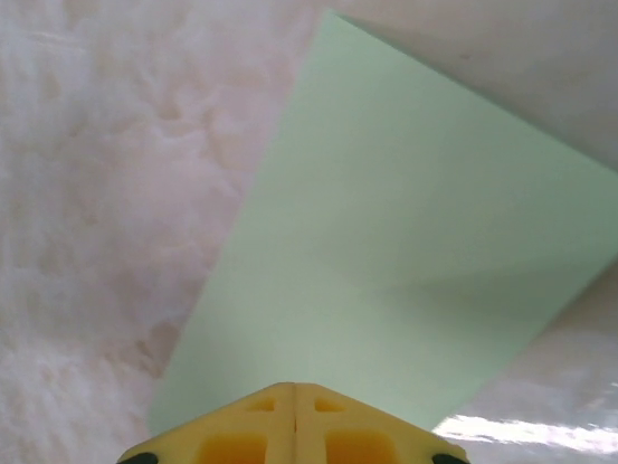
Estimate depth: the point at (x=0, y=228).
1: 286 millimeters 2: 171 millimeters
1
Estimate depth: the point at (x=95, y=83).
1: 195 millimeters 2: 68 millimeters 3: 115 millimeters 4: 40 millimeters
1
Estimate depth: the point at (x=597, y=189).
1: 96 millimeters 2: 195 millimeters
1
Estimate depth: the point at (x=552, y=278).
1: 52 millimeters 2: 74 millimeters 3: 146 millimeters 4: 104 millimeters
4
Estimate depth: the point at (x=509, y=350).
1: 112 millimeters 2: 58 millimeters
1
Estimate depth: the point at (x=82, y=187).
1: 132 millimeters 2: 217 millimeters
2
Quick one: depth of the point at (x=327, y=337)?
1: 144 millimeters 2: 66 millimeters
1
